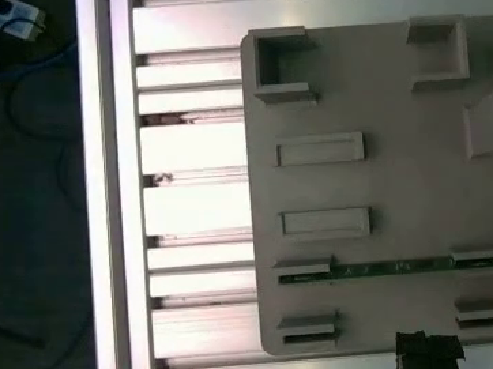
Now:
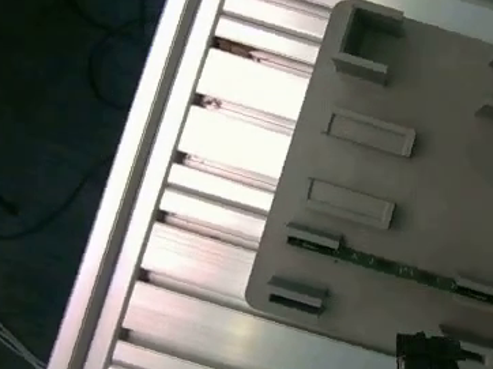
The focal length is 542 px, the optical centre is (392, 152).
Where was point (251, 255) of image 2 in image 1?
[254, 306]
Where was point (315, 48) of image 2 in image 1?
[238, 90]
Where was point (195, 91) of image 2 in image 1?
[142, 174]
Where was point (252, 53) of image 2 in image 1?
[183, 117]
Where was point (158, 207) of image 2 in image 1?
[150, 295]
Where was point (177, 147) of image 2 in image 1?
[146, 233]
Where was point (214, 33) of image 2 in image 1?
[139, 112]
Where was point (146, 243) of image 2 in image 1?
[151, 333]
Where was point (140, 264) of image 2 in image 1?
[154, 355]
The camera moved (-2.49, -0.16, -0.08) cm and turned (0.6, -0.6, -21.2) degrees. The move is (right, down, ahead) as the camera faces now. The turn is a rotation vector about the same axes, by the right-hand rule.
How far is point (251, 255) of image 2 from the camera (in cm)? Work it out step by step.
In image 1: (254, 306)
Lens distortion: small
Corrected for the turn = (254, 306) rotated by (-0.6, 0.6, 21.2) degrees = (212, 252)
Shift in x = 212 - 251 = -39 px
Pixels from centre = 212 - 392 = -180 px
Depth = (focal length · move right - pixels from centre · move ahead) / shift = (542 · (-2.49) - (-180) · (-0.08)) / (-39) = (-1349.58 - 14.4) / (-39) = -1363.98 / (-39) = 35.0 cm
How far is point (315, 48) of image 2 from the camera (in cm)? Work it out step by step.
In image 1: (238, 90)
Lens distortion: small
Corrected for the turn = (238, 90) rotated by (-0.6, 0.6, 21.2) degrees = (276, 46)
Shift in x = 276 - 315 = -39 px
Pixels from centre = 276 - 392 = -116 px
Depth = (focal length · move right - pixels from centre · move ahead) / shift = (542 · (-2.49) - (-116) · (-0.08)) / (-39) = (-1349.58 - 9.28) / (-39) = -1358.86 / (-39) = 34.8 cm
